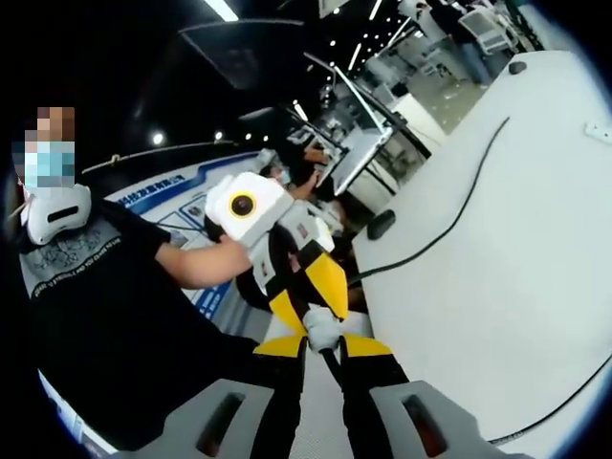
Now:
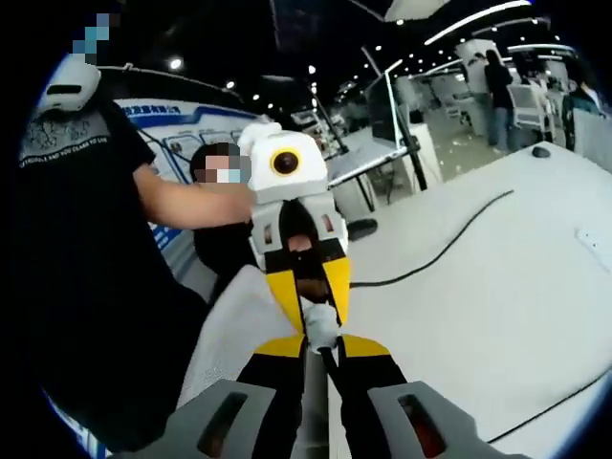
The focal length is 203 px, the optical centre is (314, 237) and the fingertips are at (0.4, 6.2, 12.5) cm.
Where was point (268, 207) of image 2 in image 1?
[257, 244]
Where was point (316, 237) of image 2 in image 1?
[296, 249]
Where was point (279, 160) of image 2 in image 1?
[236, 206]
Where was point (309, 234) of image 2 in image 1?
[291, 250]
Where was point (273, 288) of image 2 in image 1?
[276, 310]
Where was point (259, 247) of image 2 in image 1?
[261, 282]
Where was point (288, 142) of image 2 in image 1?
[235, 187]
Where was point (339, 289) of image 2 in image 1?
[327, 287]
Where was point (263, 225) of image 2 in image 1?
[259, 261]
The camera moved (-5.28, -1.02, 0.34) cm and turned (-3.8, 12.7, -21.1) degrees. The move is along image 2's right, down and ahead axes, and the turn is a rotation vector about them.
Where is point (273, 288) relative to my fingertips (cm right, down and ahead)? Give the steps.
Match in image 1: (276, 310)
Lens distortion: small
Corrected for the turn = (276, 310) rotated by (3.8, -12.7, 21.1) degrees = (205, 273)
Parallax in x = 205 - 273 = -68 px
Pixels from centre = 205 - 314 = -109 px
Depth = (focal length · move right - pixels from centre · move ahead) / parallax = (203 · (-5.28) - (-109) · 0.34) / (-68) = (-1071.84 - (-37.06)) / (-68) = -1034.78 / (-68) = 15.2 cm
Right of the camera ≈ -3.2 cm
Down from the camera ≈ 4.0 cm
From the fingertips = (right, down, depth) - fingertips = (-3.2, 4.0, 15.2) - (0.4, 6.2, 12.5) = (-3.6, -2.2, 2.7) cm
Would the fingertips close on that exact spot? no
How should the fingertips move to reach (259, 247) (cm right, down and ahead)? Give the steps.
Match in image 1: (261, 282)
Lens distortion: small
Corrected for the turn = (261, 282) rotated by (3.8, -12.7, 21.1) degrees = (199, 239)
Parallax in x = 199 - 259 = -60 px
Pixels from centre = 199 - 314 = -115 px
Depth = (focal length · move right - pixels from centre · move ahead) / parallax = (203 · (-5.28) - (-115) · 0.34) / (-60) = (-1071.84 - (-39.1)) / (-60) = -1032.74 / (-60) = 17.2 cm
Right of the camera = (x - centre x) · depth / focal length = (259 - 314) · 17.2 / 203 = -4.7 cm
Down from the camera = (y - centre y) · depth / focal length = (247 - 237) · 17.2 / 203 = 0.8 cm
From the fingertips = (right, down, depth) - fingertips = (-4.7, 0.8, 17.2) - (0.4, 6.2, 12.5) = (-5.1, -5.4, 4.7) cm
Would the fingertips close on that exact spot? no
